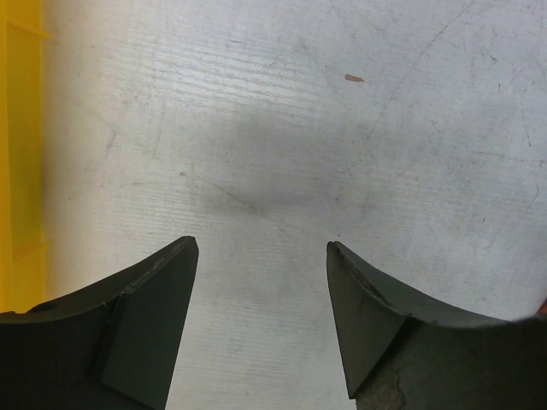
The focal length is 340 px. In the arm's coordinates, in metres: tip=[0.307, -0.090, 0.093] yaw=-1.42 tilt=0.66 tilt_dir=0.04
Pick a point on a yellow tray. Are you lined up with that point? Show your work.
Yellow tray: at (21, 241)
Where the gripper would land if lowered vertically: (256, 207)
Error right in the picture ≈ -0.140 m
Error up in the picture ≈ -0.013 m
Picture right, in the arm's axes = (cos(yaw), sin(yaw)) = (cos(-1.42), sin(-1.42)) = (0.150, -0.989)
Picture up, in the arm's axes = (-sin(yaw), cos(yaw)) = (0.989, 0.150)
Move = error right * picture right + error up * picture up = -0.140 * (0.150, -0.989) + (-0.013) * (0.989, 0.150) = (-0.034, 0.137) m
Goal = tip + move = (0.307, -0.090) + (-0.034, 0.137) = (0.273, 0.047) m
Distance to move = sqrt((-0.034)^2 + 0.137^2) = 0.141 m
Lined up (within 0.02 m)? 0.141 >= 0.02, so no
